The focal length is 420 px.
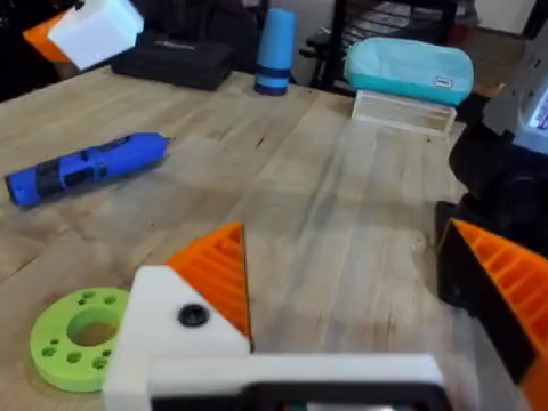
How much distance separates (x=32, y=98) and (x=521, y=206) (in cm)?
73.8

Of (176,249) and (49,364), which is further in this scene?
(176,249)

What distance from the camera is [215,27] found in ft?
5.646

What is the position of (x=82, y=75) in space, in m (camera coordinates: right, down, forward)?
(-0.388, -0.262, 0.823)

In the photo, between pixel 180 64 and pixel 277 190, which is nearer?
pixel 277 190

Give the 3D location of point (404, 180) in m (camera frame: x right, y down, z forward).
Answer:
(0.197, -0.037, 0.642)

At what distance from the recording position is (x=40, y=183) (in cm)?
44.7

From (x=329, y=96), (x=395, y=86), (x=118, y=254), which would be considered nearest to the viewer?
(x=118, y=254)

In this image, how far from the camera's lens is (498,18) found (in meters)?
2.013

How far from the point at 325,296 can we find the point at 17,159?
435 millimetres

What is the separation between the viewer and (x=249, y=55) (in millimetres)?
1841

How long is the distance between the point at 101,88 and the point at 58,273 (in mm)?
515

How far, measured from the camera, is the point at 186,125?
70.0 cm

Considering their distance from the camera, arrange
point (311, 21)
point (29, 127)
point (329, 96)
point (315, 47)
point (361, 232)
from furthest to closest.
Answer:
point (311, 21)
point (315, 47)
point (329, 96)
point (29, 127)
point (361, 232)

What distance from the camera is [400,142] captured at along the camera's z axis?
30.36 inches

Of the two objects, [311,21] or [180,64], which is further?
[311,21]

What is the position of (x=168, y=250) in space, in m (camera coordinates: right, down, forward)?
(-0.111, 0.047, 0.428)

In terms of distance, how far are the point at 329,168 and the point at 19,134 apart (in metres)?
0.461

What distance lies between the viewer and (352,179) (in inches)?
24.45

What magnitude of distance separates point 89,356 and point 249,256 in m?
0.191

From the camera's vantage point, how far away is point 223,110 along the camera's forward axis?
0.779 metres

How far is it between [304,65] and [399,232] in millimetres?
2008

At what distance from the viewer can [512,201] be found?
0.420m
